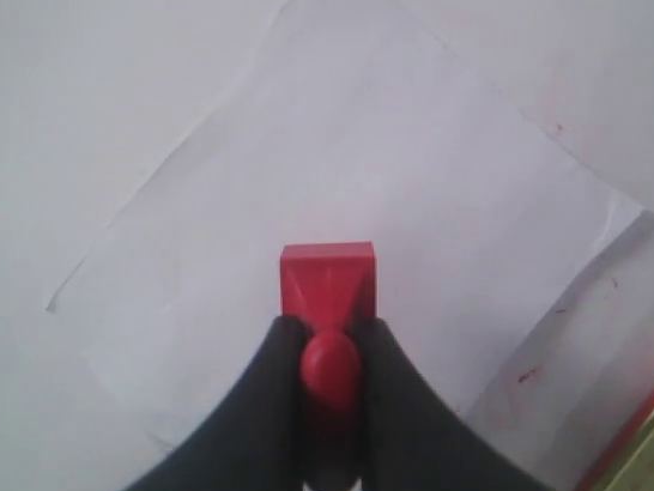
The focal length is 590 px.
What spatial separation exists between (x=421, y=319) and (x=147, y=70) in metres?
0.107

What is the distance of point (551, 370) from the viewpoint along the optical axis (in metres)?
0.173

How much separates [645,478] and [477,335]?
2.50 inches

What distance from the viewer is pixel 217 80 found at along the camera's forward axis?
6.67 inches

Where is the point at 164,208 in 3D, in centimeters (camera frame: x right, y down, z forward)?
(-4.8, -1.1, 17.6)

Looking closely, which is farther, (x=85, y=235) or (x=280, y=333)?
(x=85, y=235)

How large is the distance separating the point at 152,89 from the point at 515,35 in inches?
4.07

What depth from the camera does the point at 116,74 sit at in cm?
17.1

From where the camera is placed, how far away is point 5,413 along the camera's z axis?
186 millimetres

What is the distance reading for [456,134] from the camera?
0.547 ft

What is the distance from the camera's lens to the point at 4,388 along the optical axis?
0.606 feet

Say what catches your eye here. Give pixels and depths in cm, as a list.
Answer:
- thin white paper sheet [344,139]: 16.9 cm
- small red plastic stamp [326,274]: 11.5 cm

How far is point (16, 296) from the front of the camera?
181 mm

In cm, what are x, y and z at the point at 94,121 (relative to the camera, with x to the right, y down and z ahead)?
(-6.8, -3.6, 17.3)

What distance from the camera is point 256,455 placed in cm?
7.5

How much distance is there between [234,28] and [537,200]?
99 mm

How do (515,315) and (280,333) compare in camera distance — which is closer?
(280,333)
